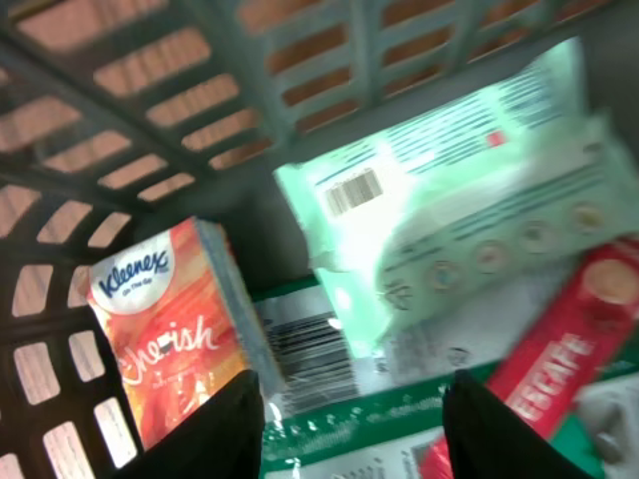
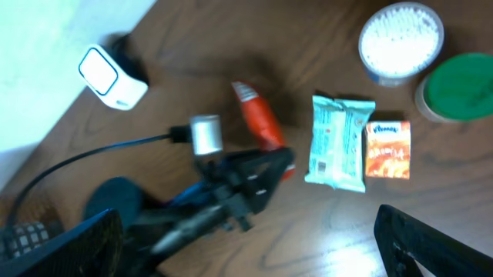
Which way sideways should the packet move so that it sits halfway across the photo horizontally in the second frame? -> left
